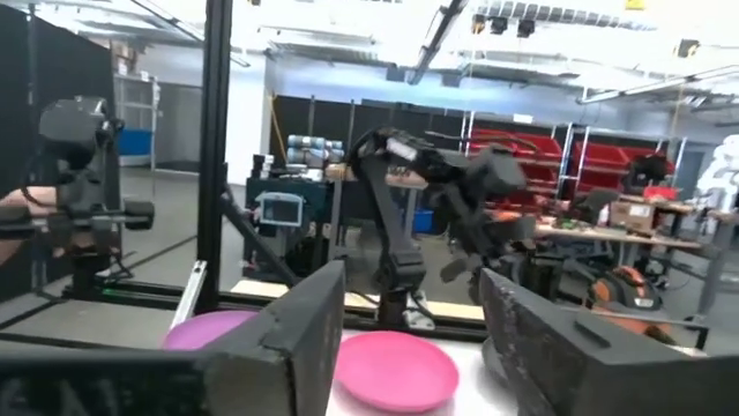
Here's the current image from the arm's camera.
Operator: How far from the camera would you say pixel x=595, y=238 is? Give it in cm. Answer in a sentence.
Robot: Along the camera's viewing axis, pixel x=595, y=238 is 290.1 cm out.
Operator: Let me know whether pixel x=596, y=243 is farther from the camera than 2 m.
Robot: yes
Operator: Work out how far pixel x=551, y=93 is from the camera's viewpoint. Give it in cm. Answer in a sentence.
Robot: Pixel x=551, y=93 lies at roughly 501.7 cm from the camera.
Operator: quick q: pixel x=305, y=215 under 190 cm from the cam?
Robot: no
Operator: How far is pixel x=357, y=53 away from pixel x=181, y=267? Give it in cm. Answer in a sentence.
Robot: Going straight from pixel x=357, y=53 to pixel x=181, y=267 covers 340.4 cm.
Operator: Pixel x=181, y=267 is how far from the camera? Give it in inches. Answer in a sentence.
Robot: Pixel x=181, y=267 sits 119.4 in from the camera.
